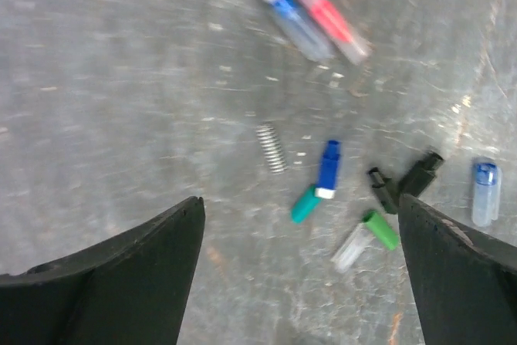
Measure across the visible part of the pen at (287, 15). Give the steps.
True size ≈ 1.5 cm
Endpoints: (278, 23), (298, 6)
Size in pixels = √((298 - 278)² + (23 - 6)²) = 26 px
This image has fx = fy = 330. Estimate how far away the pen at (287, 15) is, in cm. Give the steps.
Distance = focal length × true size / size in pixels = 330 × 1.5 / 26 = 19.0 cm
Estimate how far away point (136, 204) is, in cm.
29.3
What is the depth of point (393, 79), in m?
0.202
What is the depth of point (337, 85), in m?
0.211
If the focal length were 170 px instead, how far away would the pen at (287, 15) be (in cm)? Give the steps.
Distance = focal length × true size / size in pixels = 170 × 1.5 / 26 = 9.8 cm
